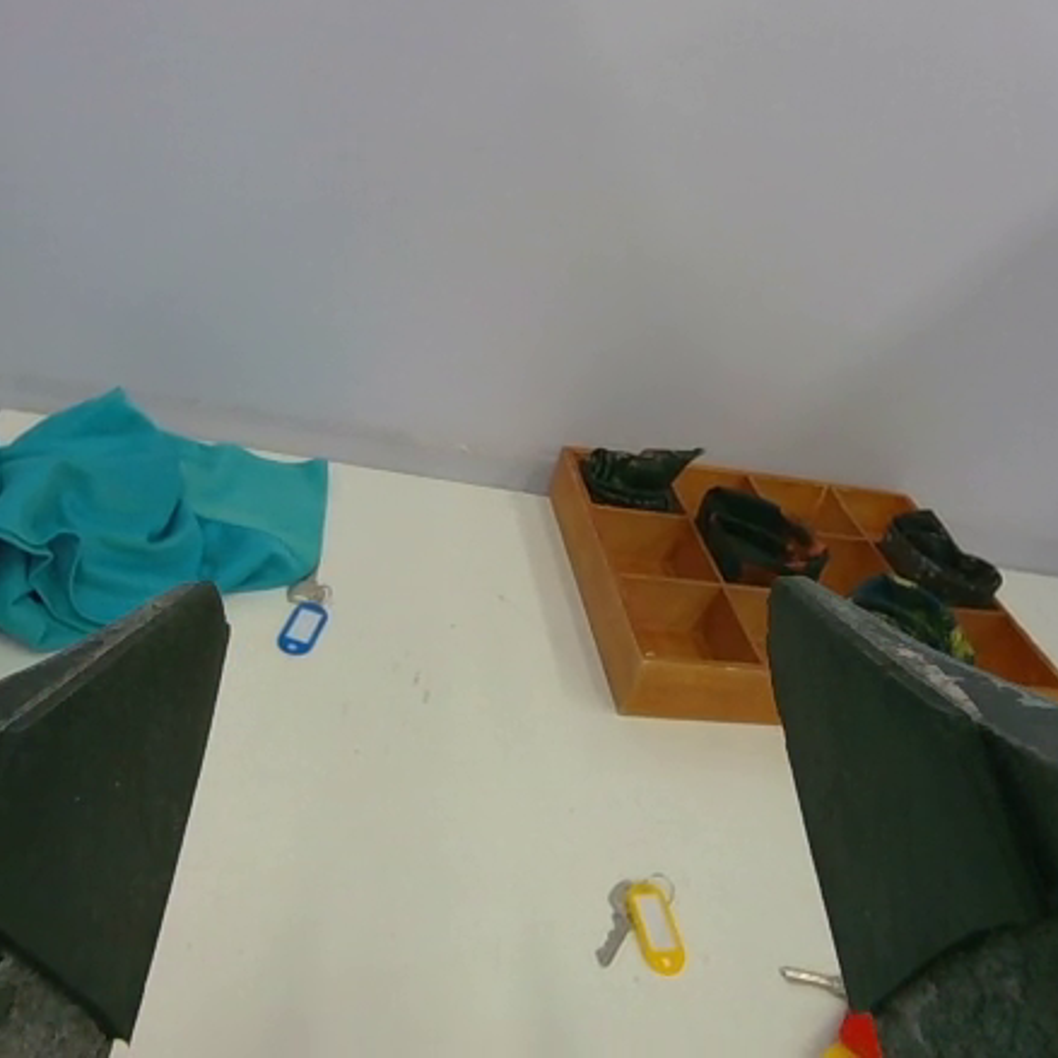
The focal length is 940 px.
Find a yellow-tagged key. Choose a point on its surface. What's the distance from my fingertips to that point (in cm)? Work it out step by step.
Where the fingertips would meet: pixel (491, 599), depth ≈ 14.9 cm
Yellow-tagged key: pixel (649, 907), depth ≈ 48.6 cm
Forward = object depth − fingertip depth = 48.6 − 14.9 = 33.7 cm
Right of the fingertips ≈ 7.7 cm
Down from the fingertips ≈ 20.4 cm
Straight-line distance = √(forward² + right² + down²) = √(33.7² + 7.7² + 20.4²) = 40.1 cm
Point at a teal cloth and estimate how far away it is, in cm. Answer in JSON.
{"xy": [49, 533], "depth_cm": 51.7}
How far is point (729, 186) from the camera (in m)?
0.705
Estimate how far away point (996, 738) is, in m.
0.083
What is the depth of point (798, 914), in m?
0.508
